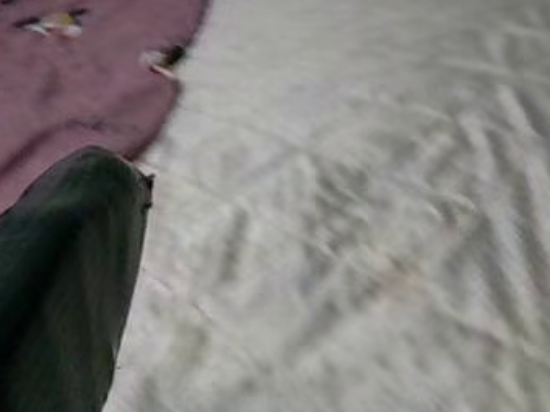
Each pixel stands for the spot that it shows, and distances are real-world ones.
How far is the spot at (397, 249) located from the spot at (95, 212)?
~15.9 inches
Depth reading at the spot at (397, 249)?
Looks like 18.4 inches.
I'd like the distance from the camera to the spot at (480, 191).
Roughly 19.4 inches from the viewpoint.
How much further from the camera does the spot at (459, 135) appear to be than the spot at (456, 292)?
Estimated 5.6 inches.
